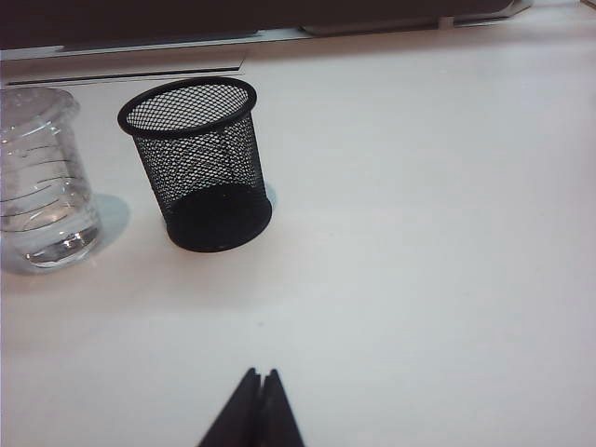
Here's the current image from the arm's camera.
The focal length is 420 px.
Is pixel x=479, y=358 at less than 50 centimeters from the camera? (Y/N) Y
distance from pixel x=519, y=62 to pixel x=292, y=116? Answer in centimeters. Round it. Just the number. 31
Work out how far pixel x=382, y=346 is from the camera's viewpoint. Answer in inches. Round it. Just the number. 9
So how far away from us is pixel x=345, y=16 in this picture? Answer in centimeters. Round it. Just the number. 70
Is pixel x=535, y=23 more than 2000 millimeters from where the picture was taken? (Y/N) N
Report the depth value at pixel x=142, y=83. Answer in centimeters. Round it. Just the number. 61
